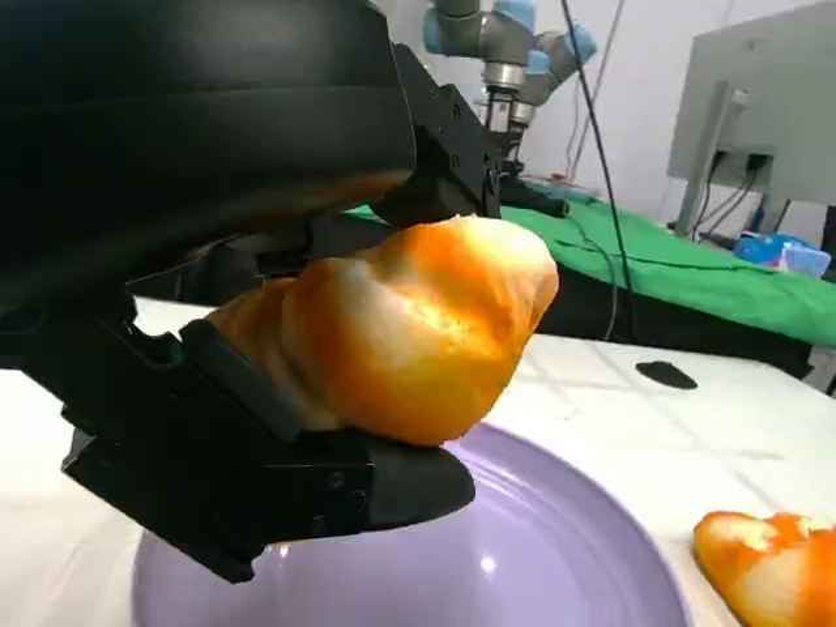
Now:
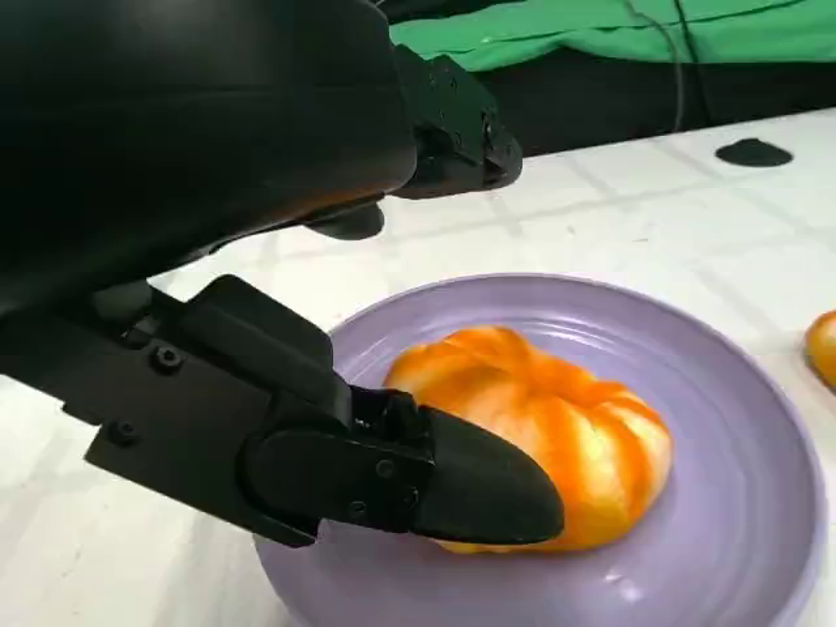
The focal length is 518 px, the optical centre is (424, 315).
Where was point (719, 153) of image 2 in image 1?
[638, 367]
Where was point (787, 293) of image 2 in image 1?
[682, 492]
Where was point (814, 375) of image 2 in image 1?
[700, 568]
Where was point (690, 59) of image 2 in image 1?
[625, 286]
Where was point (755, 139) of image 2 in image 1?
[669, 363]
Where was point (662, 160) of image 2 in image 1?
[592, 359]
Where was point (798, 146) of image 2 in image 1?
[702, 379]
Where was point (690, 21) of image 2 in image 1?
[628, 257]
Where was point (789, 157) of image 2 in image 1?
[694, 385]
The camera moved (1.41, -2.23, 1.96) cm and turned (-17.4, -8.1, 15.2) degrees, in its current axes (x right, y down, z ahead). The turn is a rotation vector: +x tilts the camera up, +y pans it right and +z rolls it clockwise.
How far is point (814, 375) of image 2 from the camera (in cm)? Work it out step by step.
In image 1: (700, 568)
Lens distortion: small
Corrected for the turn = (700, 568) rotated by (17.4, 8.1, -15.2) degrees = (814, 321)
Disparity in y = 321 - 375 = -54 px
Pixels from centre = 321 - 315 = 6 px
Depth = (focal length * move down - pixels from centre * move ahead) / disparity = (518 * (-2.23) - 6 * 1.96) / (-54) = (-1155.14 - 11.76) / (-54) = -1166.9 / (-54) = 21.6 cm
